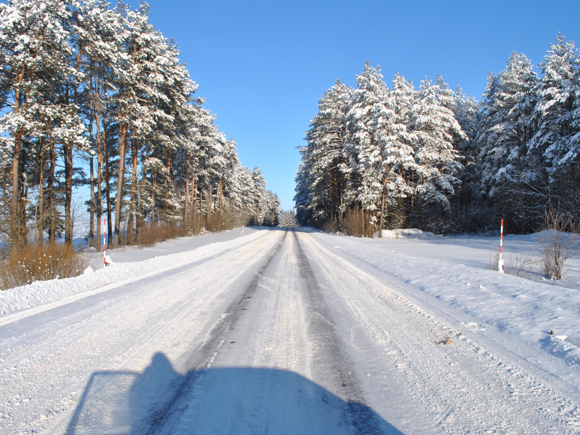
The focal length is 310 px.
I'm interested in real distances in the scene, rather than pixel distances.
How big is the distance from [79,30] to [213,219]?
963 inches

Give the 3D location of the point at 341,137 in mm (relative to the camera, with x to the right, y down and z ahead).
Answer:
(5387, -8424, 32702)

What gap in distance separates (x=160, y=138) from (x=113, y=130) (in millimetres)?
2974

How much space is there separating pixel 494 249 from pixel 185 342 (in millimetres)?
16551

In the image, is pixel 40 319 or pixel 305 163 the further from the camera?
pixel 305 163

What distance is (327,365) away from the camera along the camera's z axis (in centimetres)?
332

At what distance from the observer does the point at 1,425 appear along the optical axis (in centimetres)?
235

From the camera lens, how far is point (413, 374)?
3.12 m

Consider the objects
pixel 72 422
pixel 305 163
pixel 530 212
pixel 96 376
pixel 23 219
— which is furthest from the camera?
pixel 305 163

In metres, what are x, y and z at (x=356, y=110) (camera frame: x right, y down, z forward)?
(5.63, -9.00, 26.27)

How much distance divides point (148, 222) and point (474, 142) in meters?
33.4

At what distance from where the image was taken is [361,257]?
42.6 feet

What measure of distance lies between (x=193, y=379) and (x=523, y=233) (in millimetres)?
29626

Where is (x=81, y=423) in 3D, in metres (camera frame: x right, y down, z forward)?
(-1.59, 1.57, 2.36)

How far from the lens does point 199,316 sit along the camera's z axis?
4.95 m

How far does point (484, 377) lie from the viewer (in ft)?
10.0

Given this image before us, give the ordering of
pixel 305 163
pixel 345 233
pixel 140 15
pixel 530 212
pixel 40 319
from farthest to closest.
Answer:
pixel 305 163
pixel 345 233
pixel 530 212
pixel 140 15
pixel 40 319

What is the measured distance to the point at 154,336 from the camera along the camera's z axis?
13.4ft

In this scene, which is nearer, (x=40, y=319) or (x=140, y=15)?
(x=40, y=319)

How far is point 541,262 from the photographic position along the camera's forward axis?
9052mm

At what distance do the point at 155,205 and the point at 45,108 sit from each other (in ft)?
47.0

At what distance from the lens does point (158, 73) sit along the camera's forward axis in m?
18.3

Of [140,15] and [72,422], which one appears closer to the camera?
[72,422]
